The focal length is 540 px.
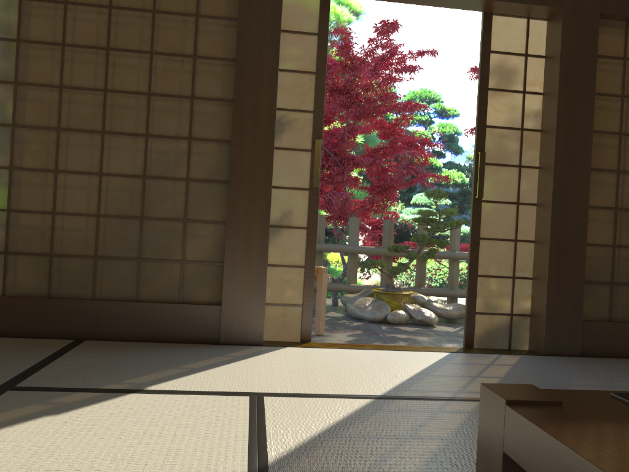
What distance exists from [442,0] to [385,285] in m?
3.42

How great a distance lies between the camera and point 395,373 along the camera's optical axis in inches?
109

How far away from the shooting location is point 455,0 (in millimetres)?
3472

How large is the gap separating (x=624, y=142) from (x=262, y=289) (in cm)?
259

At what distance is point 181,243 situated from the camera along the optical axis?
3.32 metres

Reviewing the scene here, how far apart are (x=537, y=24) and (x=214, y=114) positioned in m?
2.25

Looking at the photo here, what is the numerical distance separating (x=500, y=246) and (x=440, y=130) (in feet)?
21.8

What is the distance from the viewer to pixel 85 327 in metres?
3.21

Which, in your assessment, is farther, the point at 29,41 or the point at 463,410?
the point at 29,41

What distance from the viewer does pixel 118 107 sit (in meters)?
3.27

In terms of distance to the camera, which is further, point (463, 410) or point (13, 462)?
point (463, 410)

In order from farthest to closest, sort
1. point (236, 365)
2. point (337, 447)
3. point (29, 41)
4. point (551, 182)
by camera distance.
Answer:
point (551, 182) → point (29, 41) → point (236, 365) → point (337, 447)

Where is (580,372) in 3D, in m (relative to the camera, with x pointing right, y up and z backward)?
(1.49, -0.76, -3.04)

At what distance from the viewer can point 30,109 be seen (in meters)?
3.21

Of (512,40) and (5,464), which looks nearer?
(5,464)

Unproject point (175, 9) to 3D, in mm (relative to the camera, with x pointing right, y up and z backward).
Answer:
(-840, 1372, -3303)

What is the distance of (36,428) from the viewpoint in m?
1.77

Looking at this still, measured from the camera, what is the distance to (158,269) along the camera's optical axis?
130 inches

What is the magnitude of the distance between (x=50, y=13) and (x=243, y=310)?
82.6 inches

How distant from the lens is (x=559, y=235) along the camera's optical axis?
137 inches

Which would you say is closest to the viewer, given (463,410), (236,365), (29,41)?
(463,410)

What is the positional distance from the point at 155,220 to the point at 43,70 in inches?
42.9

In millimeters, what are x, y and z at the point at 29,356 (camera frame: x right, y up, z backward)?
(-1411, -594, -2693)
